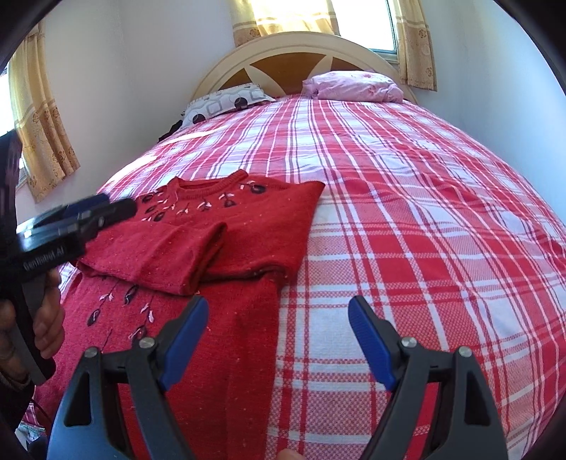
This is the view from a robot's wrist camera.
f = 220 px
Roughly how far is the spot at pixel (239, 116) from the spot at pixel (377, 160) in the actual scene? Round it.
86 cm

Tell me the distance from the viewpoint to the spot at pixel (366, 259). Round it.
20 cm

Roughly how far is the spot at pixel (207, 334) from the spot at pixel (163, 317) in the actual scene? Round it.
6 cm

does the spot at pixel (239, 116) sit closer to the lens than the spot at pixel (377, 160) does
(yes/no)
no

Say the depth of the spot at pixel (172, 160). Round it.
60 cm

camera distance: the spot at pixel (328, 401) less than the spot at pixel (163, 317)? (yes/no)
yes

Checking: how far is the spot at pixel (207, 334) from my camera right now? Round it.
16 cm

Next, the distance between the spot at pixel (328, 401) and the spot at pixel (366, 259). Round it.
13 cm

